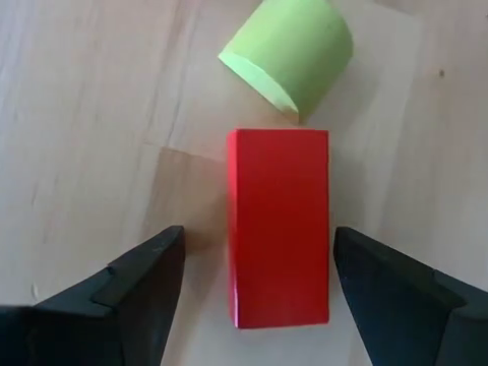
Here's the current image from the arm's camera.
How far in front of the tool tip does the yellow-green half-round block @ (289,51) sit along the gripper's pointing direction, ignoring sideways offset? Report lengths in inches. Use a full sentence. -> The yellow-green half-round block @ (289,51) lies ahead of the gripper tips, along the gripper axis, by 0.3 inches.
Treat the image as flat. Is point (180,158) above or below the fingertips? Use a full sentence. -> Point (180,158) appears above the fingertips in the image.
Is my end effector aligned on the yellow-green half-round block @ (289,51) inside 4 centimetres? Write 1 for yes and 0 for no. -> 0
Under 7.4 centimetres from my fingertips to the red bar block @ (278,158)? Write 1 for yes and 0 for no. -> 1
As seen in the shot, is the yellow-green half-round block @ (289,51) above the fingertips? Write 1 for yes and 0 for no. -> 1.
